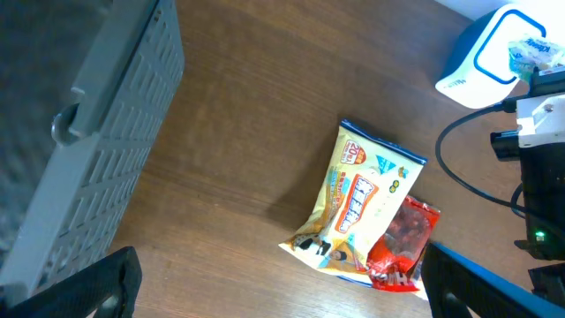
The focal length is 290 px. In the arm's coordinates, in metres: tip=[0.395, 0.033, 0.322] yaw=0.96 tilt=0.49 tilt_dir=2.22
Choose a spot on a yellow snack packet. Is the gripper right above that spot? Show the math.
Yellow snack packet: pixel (373, 169)
Where the gripper would land: (247, 184)
Error right in the image ~ 0.180 m
Error up in the image ~ 0.025 m
Image right, in the arm's axes = (cos(yaw), sin(yaw)) = (cos(0.96), sin(0.96)) = (0.574, 0.819)
Image up, in the arm's axes = (-sin(yaw), cos(yaw)) = (-0.819, 0.574)
Move = error right * image right + error up * image up = 0.180 * (0.574, 0.819) + 0.025 * (-0.819, 0.574) = (0.083, 0.162) m
Target = tip + move = (0.395, 0.033) + (0.083, 0.162) = (0.478, 0.195) m
Length of the move = sqrt(0.083**2 + 0.162**2) = 0.182 m
Lined up (within 0.02 m)? 0.182 >= 0.02, so no
